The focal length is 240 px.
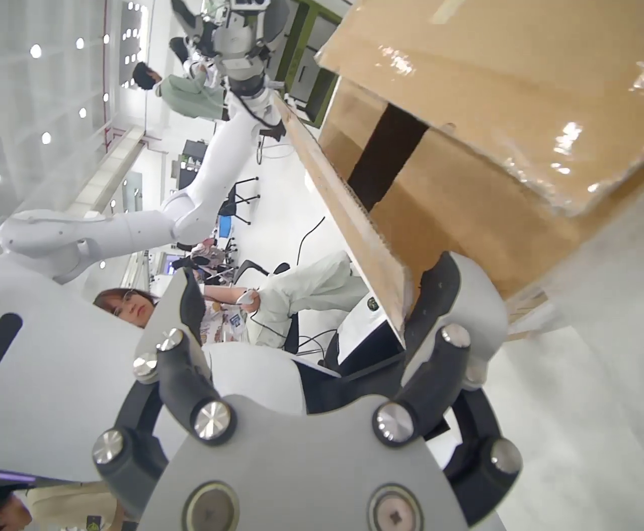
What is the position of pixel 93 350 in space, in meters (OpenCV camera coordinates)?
(-0.294, 0.123, 0.308)

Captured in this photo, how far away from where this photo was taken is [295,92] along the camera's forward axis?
178.5 centimetres

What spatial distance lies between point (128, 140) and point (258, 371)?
6.59m

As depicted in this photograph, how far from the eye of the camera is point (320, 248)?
1.84 m

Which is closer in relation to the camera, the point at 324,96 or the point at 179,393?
the point at 179,393

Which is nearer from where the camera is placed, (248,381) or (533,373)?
(533,373)

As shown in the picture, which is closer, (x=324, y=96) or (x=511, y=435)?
(x=511, y=435)

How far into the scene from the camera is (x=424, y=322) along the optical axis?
83 millimetres

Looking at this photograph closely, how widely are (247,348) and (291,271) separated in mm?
512

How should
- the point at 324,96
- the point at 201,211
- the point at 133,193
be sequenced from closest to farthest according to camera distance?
the point at 201,211 → the point at 324,96 → the point at 133,193

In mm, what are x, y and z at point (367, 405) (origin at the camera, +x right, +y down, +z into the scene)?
(13, 35, 56)

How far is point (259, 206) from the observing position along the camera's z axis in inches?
139.35

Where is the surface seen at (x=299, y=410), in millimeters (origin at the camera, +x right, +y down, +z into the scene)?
(-24, 283, 440)

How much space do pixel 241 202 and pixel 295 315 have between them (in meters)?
3.41

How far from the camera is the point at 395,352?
819mm

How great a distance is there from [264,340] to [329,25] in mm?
1984

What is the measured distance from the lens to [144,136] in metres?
5.02

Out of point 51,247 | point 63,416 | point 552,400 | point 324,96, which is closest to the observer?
point 552,400

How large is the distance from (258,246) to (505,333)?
336.7cm

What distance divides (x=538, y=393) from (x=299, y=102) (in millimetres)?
2134

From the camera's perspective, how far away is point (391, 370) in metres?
0.74

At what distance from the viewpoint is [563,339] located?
8.11 inches

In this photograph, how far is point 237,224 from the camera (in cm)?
428.9
